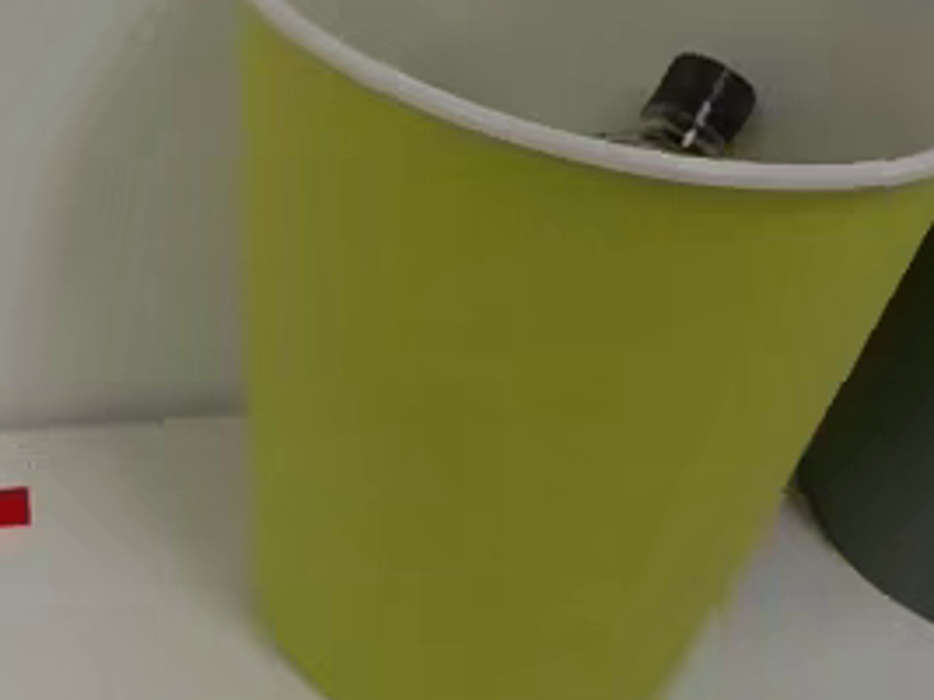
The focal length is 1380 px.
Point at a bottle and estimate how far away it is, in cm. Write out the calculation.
Position in the image: (697, 106)
Edge pixels: (654, 92), (736, 132)
Span in pixels = sqrt((736 - 654)**2 + (132 - 92)**2) = 91 px
Real span ~ 3.0 cm
Depth = focal length * real span / span in pixels = 1380 * 3.0 / 91 = 45.5 cm
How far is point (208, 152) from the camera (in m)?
0.458
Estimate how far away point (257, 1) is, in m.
0.299
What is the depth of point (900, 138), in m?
0.393
